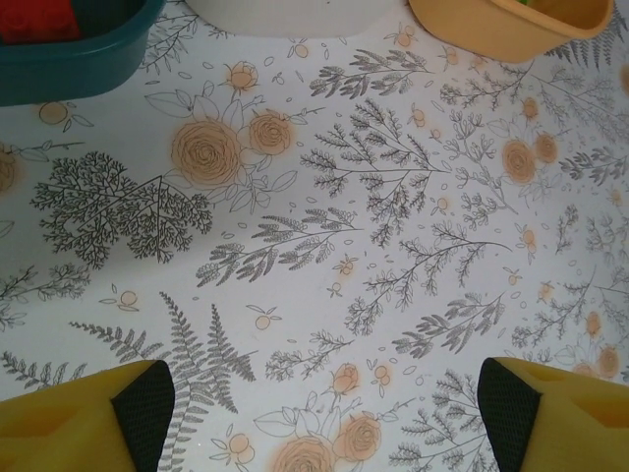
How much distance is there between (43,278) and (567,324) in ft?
1.255

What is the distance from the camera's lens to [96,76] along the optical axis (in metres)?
0.175

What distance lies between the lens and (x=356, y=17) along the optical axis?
0.775 ft

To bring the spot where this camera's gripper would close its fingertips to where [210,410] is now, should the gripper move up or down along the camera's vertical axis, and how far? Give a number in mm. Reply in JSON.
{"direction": "down", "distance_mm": 60}

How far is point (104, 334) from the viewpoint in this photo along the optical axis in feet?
0.628

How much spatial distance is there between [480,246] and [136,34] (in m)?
0.263

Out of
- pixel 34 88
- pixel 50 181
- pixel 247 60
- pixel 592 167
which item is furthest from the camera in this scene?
pixel 592 167

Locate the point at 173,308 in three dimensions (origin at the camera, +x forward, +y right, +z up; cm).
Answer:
(20.6, -7.8, -3.9)

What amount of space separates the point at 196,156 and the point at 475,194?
21.2 cm

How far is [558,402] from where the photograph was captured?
0.218ft

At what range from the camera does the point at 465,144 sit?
0.305m

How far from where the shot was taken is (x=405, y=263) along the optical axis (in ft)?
0.882

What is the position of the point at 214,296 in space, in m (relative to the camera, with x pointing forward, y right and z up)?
(0.215, -0.058, -0.034)

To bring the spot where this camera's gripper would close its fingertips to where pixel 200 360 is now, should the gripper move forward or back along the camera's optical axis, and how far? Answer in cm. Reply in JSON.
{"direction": "forward", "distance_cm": 11.4}

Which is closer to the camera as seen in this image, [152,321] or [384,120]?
[152,321]

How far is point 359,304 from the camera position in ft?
0.822

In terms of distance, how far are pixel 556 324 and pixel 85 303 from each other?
34.9cm

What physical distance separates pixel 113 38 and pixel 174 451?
19.6 cm

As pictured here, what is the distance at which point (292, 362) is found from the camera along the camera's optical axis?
0.228 meters

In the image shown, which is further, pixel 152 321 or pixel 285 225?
pixel 285 225

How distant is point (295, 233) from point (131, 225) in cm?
9.3

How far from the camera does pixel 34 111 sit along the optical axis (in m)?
0.191

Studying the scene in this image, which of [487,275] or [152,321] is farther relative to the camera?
[487,275]

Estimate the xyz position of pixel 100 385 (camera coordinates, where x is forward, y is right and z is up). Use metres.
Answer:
(0.076, -0.044, -0.030)

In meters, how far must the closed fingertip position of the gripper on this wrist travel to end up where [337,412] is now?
0.161

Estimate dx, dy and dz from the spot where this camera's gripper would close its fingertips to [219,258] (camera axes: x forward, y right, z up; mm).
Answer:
(125, -58, 22)

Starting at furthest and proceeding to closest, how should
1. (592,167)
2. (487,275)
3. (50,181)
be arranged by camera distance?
(592,167) > (487,275) > (50,181)
